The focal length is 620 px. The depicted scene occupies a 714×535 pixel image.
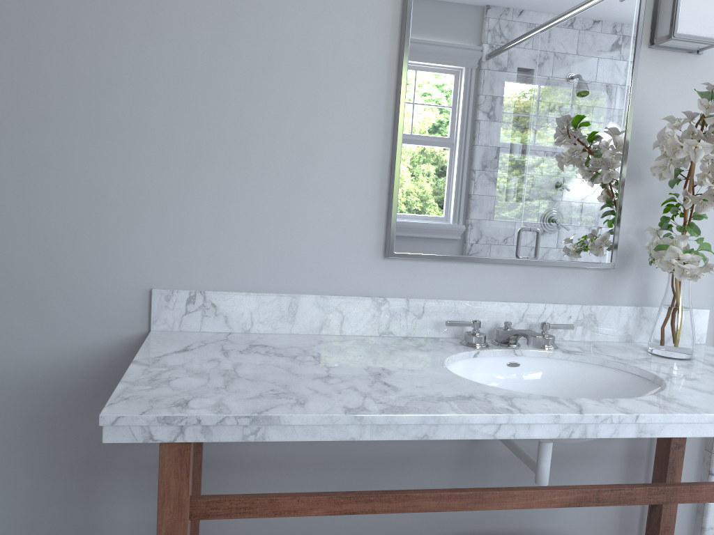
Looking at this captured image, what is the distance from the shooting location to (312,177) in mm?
1654

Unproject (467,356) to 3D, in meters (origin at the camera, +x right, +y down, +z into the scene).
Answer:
(0.29, 0.23, 1.61)

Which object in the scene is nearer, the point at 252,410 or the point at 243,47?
the point at 252,410

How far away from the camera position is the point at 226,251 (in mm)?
1634

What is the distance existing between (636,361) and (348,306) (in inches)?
30.6

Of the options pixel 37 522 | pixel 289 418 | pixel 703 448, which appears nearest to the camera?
pixel 289 418

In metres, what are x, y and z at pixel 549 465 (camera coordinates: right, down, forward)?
(0.46, 0.48, 1.49)

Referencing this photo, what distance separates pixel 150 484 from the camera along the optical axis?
5.48 ft

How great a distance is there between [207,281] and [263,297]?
154mm

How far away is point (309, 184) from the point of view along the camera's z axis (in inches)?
65.2

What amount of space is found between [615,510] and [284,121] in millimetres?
1572

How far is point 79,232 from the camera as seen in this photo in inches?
61.4

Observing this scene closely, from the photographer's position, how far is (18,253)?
1.54 meters

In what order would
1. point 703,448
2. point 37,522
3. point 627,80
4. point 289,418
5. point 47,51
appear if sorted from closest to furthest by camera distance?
point 289,418 < point 47,51 < point 37,522 < point 627,80 < point 703,448

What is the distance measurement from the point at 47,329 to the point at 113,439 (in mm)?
692

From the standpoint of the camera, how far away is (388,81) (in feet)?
5.45

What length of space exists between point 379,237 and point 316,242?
18 cm

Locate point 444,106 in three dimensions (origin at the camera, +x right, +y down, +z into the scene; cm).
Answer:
(24, -44, 167)

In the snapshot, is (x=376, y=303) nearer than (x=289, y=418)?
No

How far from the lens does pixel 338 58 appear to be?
1.63m

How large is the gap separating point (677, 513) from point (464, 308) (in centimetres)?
103

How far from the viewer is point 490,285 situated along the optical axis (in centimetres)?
179

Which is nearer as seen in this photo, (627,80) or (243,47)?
(243,47)
